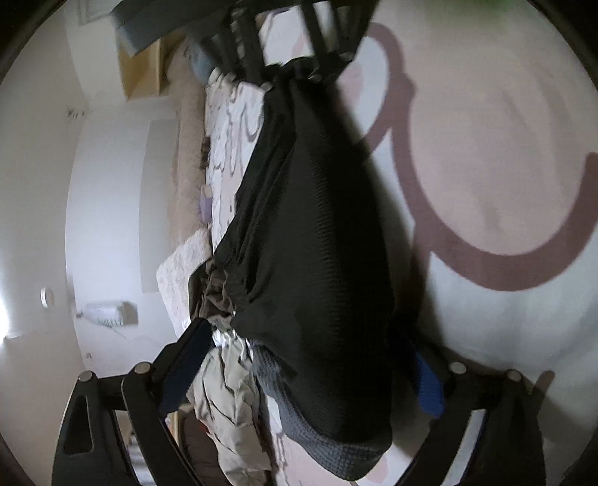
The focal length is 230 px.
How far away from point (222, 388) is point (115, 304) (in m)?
1.05

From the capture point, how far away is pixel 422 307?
8.2 centimetres

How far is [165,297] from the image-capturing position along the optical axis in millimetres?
881

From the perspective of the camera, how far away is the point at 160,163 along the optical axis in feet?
3.91

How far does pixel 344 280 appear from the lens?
9.1 cm

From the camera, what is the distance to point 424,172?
73mm

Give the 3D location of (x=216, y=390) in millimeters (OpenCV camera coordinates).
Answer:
(-187, 315, 449)

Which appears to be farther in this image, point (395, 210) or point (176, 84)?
point (176, 84)

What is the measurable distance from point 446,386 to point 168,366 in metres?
0.10

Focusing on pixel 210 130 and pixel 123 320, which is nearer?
pixel 210 130

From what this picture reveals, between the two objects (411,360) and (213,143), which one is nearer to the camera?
(411,360)

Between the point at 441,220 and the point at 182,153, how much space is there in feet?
4.06

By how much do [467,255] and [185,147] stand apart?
1.26 meters

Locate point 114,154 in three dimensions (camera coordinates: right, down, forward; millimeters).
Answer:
(-1208, -670, 1050)

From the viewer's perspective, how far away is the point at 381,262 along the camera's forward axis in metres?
0.10

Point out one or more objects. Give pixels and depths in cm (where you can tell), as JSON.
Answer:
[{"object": "black ribbed garment", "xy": [318, 224]}, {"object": "grey waffle cloth", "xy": [299, 423]}, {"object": "brown garment", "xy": [219, 295], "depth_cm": 55.7}, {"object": "bed sheet", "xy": [486, 187], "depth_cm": 5.1}, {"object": "white fluffy pillow", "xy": [179, 269], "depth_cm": 84.9}]

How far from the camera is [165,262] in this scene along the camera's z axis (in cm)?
92.4

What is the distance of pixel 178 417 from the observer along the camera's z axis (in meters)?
0.78
